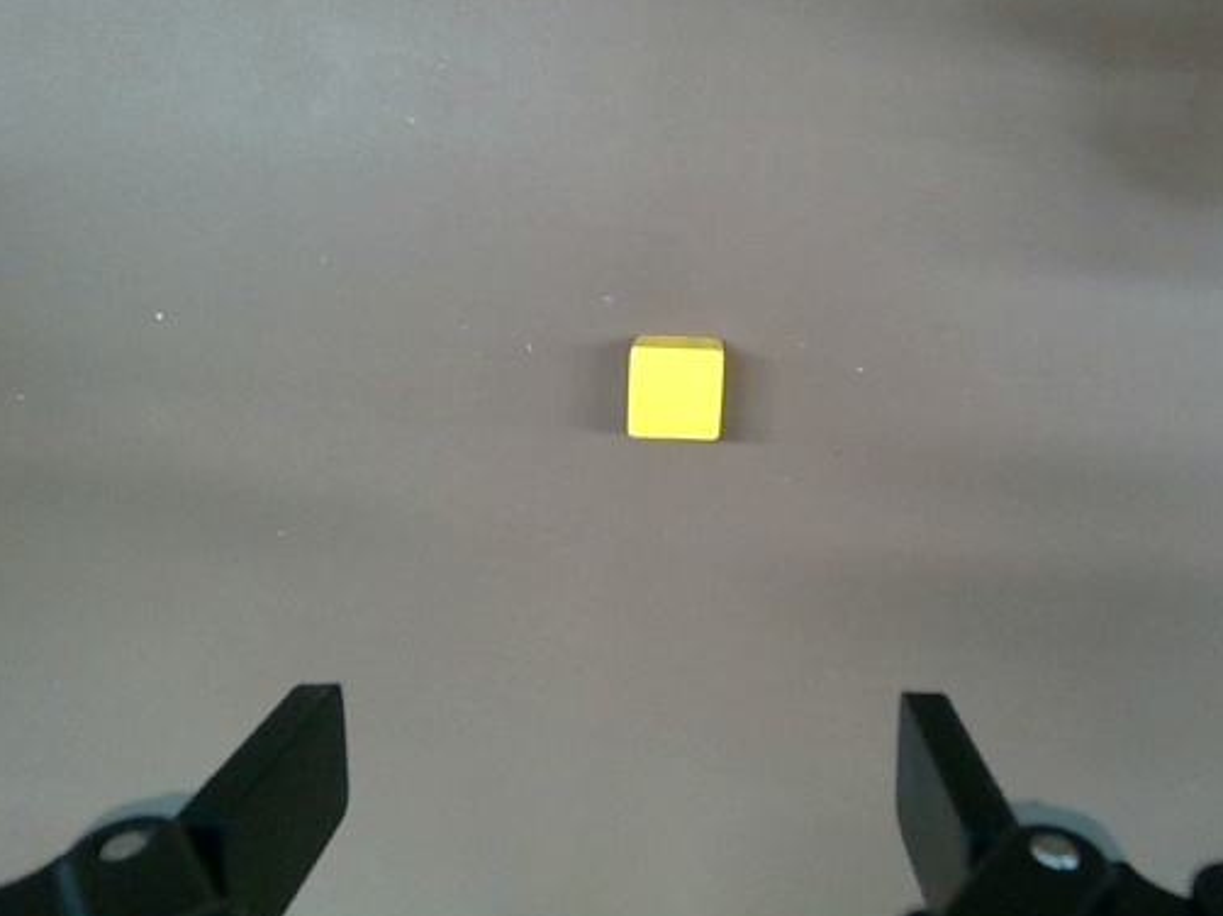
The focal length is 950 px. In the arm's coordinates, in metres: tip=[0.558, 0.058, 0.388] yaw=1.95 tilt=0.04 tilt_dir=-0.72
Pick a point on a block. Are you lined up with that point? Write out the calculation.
Block: pixel (676, 391)
Going straight down, the gripper lands at: (690, 398)
Gap right in the picture ≈ -0.008 m
Gap up in the picture ≈ 0.004 m
Picture right, in the arm's axes = (cos(yaw), sin(yaw)) = (cos(1.95), sin(1.95)) = (-0.370, 0.929)
Picture up, in the arm's axes = (-sin(yaw), cos(yaw)) = (-0.929, -0.370)
Move = gap right × picture right + gap up × picture up = -0.008 × (-0.370, 0.929) + 0.004 × (-0.929, -0.370) = (-0.001, -0.009) m
Target = tip + move = (0.558, 0.058) + (-0.001, -0.009) = (0.557, 0.049) m
Length of the move = √((-0.001)² + (-0.009)²) = 0.009 m
Lined up (within 0.02 m)? 0.009 < 0.02, so yes
